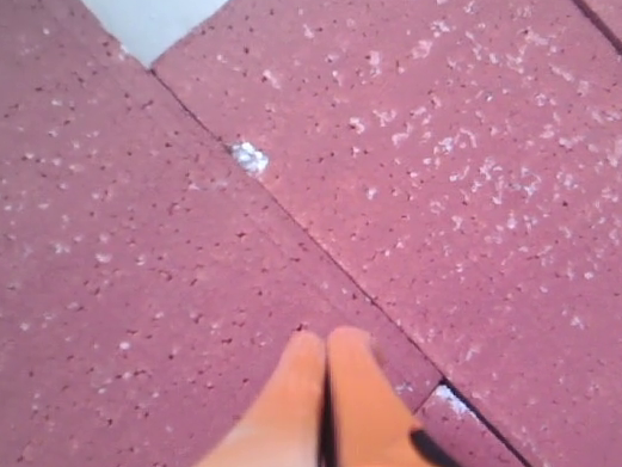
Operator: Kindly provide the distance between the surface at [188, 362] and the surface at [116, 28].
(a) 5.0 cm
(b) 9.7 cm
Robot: b
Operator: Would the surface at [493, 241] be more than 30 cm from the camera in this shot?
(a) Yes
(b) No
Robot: b
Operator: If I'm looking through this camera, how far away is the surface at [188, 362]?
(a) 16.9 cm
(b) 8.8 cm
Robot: a
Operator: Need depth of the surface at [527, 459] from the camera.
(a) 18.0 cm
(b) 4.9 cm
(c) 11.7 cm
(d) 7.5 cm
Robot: a
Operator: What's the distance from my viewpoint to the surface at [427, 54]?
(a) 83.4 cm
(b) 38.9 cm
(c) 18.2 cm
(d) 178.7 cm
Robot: c
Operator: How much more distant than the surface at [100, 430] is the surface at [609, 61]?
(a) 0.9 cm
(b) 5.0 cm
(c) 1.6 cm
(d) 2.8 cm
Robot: d
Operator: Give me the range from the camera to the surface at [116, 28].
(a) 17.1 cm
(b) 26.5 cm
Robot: a
